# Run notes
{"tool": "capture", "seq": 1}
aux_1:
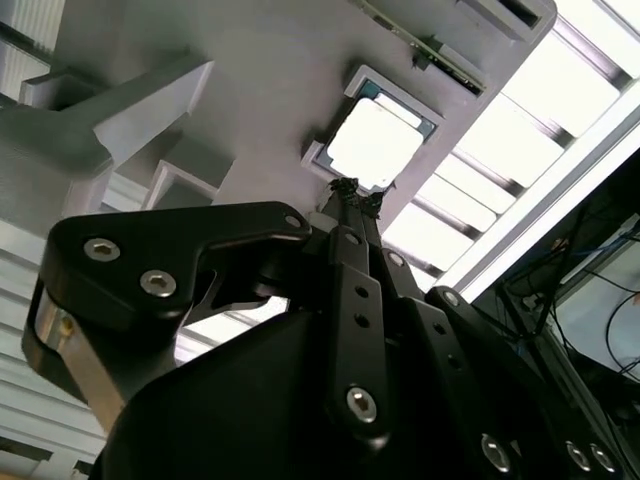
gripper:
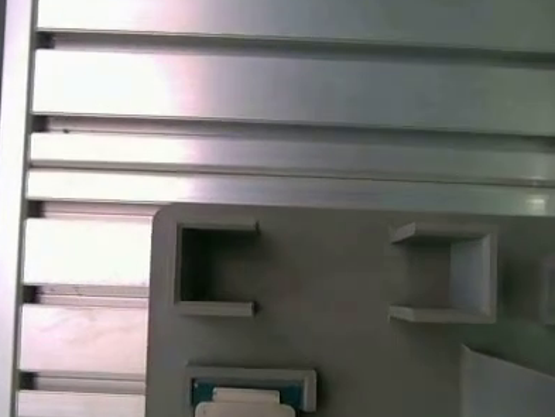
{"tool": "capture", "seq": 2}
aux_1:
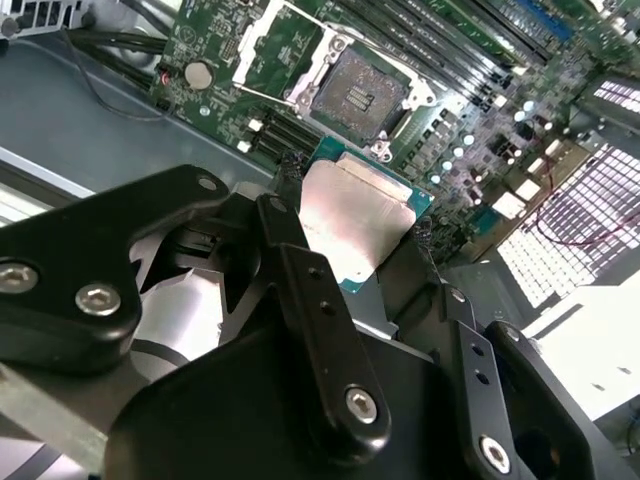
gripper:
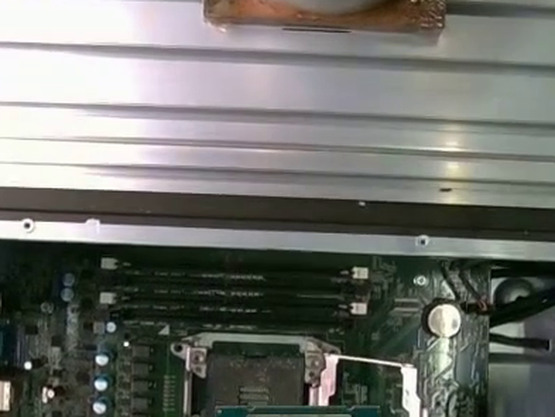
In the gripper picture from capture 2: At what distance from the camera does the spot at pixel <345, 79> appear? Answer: 15.0 inches
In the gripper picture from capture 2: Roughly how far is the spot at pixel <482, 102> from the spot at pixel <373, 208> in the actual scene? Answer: 8.8 inches
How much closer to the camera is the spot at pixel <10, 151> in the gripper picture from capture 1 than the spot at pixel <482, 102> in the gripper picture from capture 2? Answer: 4.7 inches
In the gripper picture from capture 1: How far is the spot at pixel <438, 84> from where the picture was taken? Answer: 10.7 inches
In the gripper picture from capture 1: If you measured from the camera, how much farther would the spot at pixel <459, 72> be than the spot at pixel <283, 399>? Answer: 1.5 inches
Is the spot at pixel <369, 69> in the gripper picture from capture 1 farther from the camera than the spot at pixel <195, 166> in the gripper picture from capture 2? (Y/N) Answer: N
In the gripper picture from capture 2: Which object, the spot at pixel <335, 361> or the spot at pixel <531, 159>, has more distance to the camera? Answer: The spot at pixel <531, 159>
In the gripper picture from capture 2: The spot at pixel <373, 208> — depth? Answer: 7.7 inches
